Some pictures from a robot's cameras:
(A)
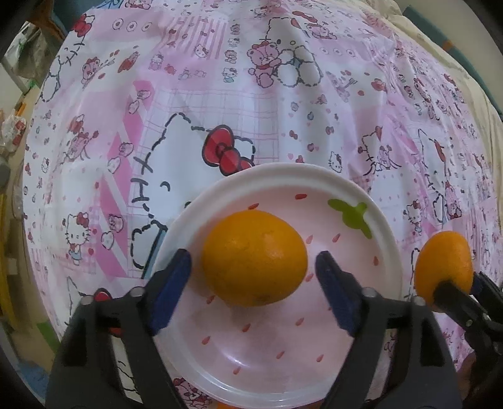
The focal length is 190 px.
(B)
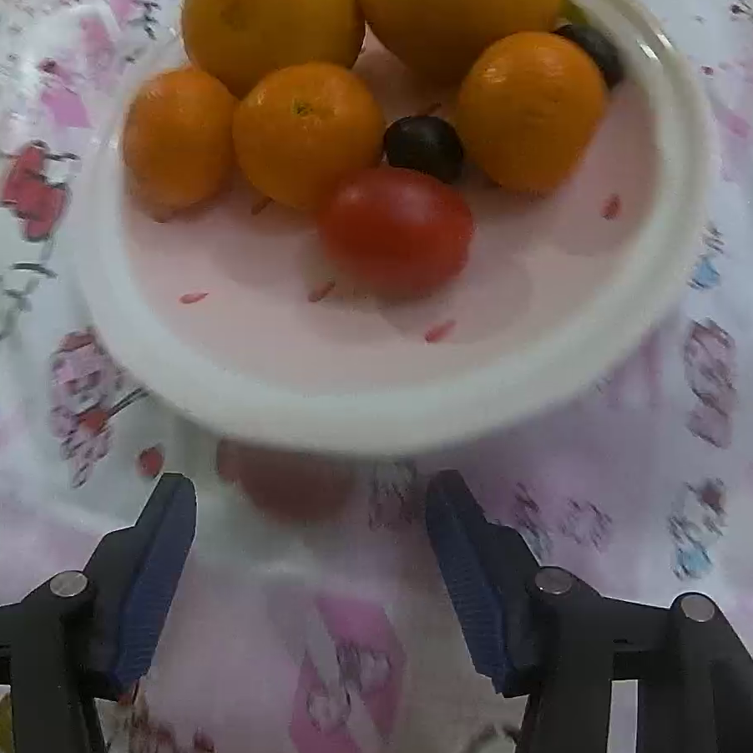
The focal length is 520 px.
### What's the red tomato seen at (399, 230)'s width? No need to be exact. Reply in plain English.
The width of the red tomato seen at (399, 230) is 4 centimeters.

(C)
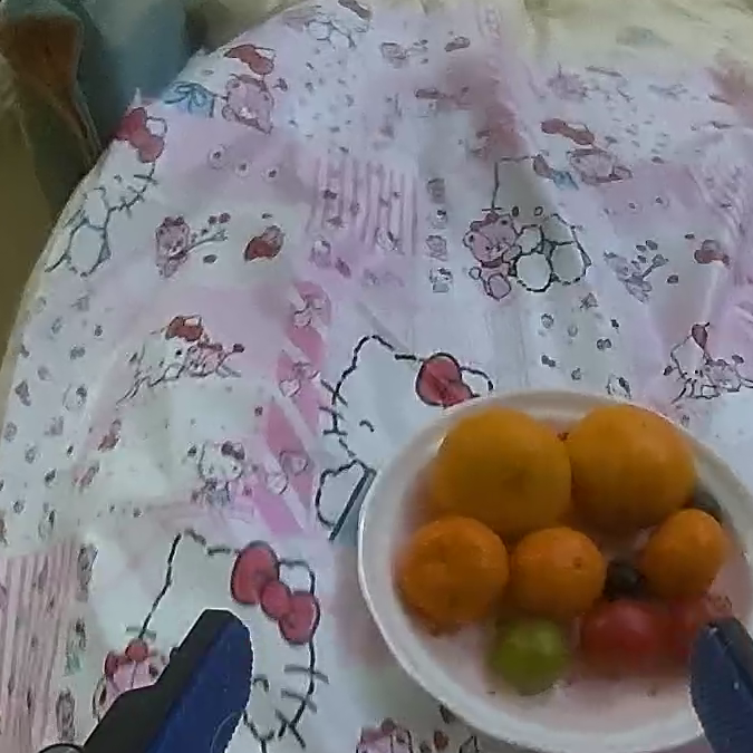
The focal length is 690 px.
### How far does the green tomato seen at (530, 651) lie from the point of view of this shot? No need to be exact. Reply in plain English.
The green tomato seen at (530, 651) has a depth from the camera of 27 centimeters.

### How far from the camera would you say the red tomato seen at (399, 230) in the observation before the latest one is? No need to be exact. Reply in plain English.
The camera depth at the red tomato seen at (399, 230) in the observation before the latest one is 12 centimeters.

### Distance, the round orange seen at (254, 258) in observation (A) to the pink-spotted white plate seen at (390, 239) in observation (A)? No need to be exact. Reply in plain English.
Going straight from the round orange seen at (254, 258) in observation (A) to the pink-spotted white plate seen at (390, 239) in observation (A) covers 13 centimeters.

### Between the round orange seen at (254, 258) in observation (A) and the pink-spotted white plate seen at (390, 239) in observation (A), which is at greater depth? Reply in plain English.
For the round orange seen at (254, 258) in observation (A) versus the pink-spotted white plate seen at (390, 239) in observation (A), the deeper object is the pink-spotted white plate.

